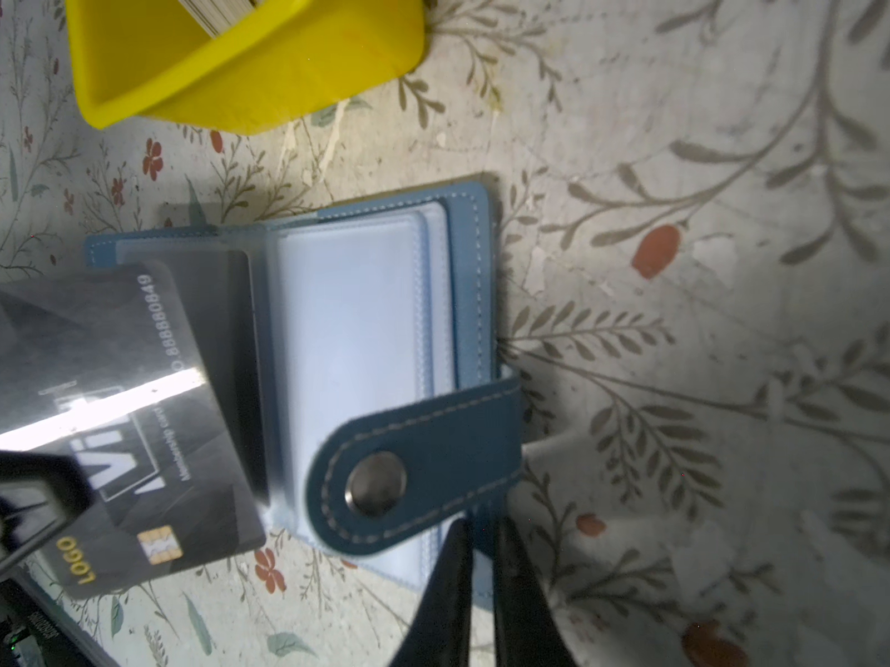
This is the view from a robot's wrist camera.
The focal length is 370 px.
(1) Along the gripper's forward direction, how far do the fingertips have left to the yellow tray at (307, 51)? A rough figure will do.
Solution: 3 centimetres.
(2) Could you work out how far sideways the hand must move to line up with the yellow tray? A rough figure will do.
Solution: Left: 4 centimetres.
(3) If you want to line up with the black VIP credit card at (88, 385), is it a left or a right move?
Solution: Left.
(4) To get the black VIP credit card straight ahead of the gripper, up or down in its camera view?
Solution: Up.
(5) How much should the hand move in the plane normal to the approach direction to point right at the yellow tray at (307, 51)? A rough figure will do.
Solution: It's 4 centimetres to the left and 10 centimetres up in the gripper's frame.
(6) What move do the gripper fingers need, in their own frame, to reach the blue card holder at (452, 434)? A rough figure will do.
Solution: Left: 1 centimetre; up: 4 centimetres; back: 1 centimetre.
